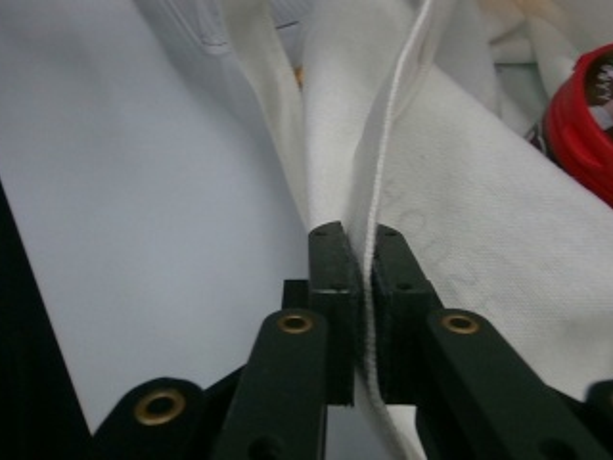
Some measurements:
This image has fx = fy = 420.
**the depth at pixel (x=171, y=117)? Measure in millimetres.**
The depth is 200 millimetres.

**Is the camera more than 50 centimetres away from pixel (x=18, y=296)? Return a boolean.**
False

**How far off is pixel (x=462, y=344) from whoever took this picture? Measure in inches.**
Maybe 2.5 inches.

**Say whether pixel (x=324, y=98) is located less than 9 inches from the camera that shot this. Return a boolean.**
True

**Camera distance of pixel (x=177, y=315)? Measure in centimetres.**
15.5 centimetres.

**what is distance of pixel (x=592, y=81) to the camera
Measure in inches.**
4.8 inches.

